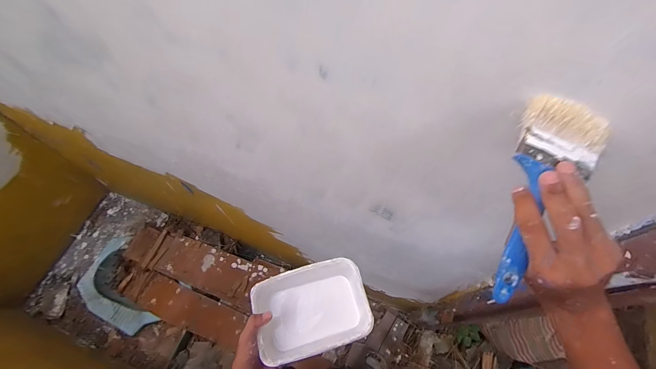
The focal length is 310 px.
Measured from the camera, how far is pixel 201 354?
1342 mm

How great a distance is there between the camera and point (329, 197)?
0.666 m

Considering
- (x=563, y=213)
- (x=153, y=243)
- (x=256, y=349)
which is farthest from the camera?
(x=153, y=243)

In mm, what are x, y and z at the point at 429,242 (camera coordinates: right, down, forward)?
(220, 126, 663)

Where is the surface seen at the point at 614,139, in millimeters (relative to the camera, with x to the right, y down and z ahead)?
(268, -42, 286)

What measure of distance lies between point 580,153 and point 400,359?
4.074 feet

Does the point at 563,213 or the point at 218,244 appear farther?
the point at 218,244

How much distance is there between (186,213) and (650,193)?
1597 mm

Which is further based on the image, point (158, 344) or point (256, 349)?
point (158, 344)

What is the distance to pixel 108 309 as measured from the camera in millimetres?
1345

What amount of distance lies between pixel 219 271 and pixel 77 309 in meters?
0.659

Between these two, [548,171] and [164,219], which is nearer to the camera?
[548,171]

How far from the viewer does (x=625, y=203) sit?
0.349 metres

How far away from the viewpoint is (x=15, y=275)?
130.5cm

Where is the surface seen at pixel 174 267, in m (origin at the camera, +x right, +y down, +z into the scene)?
(-0.702, 0.380, 1.403)

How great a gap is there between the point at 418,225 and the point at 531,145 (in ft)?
1.137

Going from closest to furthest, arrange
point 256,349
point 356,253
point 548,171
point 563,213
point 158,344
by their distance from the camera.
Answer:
point 563,213 → point 548,171 → point 256,349 → point 356,253 → point 158,344

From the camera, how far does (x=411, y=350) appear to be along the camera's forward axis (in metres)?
1.269

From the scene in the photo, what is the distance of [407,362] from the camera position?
1.263 meters

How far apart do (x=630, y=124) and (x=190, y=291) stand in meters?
1.510

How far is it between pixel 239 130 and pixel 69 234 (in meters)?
1.465

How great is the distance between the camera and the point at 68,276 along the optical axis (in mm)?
1457

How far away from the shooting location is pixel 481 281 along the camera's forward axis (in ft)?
2.452
